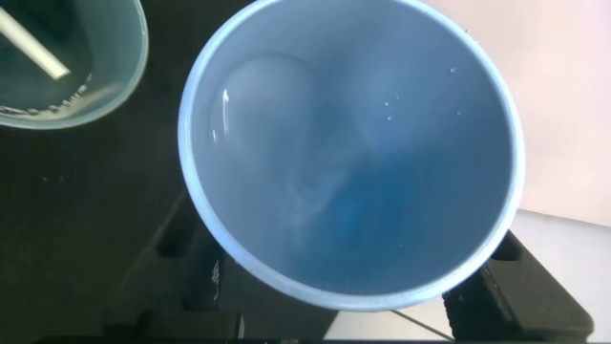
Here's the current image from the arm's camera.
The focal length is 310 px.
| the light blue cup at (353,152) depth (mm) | 131 |
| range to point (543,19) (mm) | 326 |
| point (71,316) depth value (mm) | 208 |
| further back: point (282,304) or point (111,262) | point (282,304) |
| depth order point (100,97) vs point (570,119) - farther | point (570,119) |
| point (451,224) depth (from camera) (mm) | 89 |
